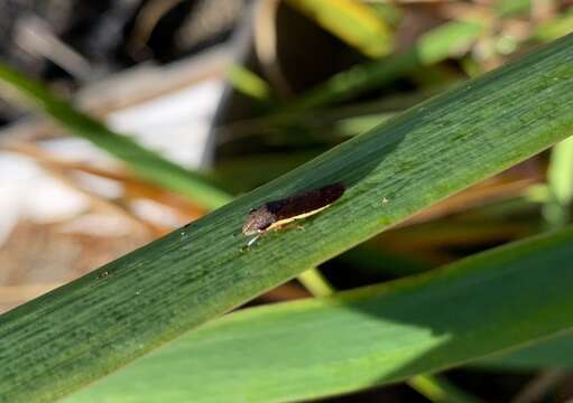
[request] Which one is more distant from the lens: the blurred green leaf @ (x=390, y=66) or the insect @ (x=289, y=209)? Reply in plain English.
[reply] The blurred green leaf.
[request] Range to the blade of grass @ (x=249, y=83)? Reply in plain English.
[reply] I'd say 16.2 centimetres.
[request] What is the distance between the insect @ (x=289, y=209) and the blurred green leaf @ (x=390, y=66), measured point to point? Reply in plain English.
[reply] Approximately 5.7 centimetres.
